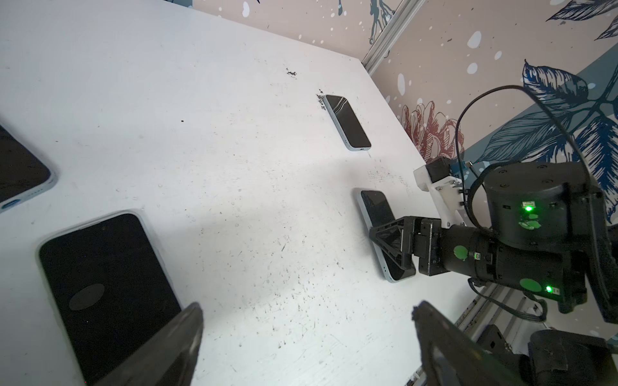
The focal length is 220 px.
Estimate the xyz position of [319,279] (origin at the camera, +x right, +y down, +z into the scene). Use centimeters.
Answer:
(1.6, 11.5, 29.5)

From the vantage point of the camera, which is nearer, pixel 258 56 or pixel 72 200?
pixel 72 200

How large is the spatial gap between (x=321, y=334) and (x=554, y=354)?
0.289 metres

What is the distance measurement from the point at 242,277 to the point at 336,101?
42.6 cm

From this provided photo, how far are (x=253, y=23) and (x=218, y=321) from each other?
23.66 inches

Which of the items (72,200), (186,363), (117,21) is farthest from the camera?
(117,21)

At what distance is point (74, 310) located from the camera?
17.3cm

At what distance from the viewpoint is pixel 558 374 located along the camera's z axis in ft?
0.833

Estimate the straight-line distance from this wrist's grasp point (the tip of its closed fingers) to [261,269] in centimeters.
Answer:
18.4

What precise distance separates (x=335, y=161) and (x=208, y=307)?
30.8 cm

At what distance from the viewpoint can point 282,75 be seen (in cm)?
48.7

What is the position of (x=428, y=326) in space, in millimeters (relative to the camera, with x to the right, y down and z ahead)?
(47, 51, 85)

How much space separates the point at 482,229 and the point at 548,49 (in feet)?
1.517

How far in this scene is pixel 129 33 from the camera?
0.344m

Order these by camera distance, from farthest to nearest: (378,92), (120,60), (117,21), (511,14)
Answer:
(378,92)
(511,14)
(117,21)
(120,60)

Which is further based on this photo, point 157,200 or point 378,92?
point 378,92

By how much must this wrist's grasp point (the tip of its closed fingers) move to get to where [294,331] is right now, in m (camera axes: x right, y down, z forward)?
(-0.015, 0.103, 0.155)

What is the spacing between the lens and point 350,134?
0.485m

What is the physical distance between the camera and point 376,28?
2.280 ft

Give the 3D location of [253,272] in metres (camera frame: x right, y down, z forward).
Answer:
(-0.064, 0.093, 0.260)

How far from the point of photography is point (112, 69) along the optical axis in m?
0.300

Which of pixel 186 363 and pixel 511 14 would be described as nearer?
pixel 186 363

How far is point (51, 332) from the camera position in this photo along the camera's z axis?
169mm

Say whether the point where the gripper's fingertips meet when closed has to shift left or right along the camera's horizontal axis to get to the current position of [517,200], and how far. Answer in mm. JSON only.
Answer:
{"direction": "right", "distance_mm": 182}

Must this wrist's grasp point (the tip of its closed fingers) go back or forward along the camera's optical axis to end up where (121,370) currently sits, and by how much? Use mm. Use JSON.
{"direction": "back", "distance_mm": 34}

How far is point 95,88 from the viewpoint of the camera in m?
0.277

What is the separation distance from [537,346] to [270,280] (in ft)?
1.176
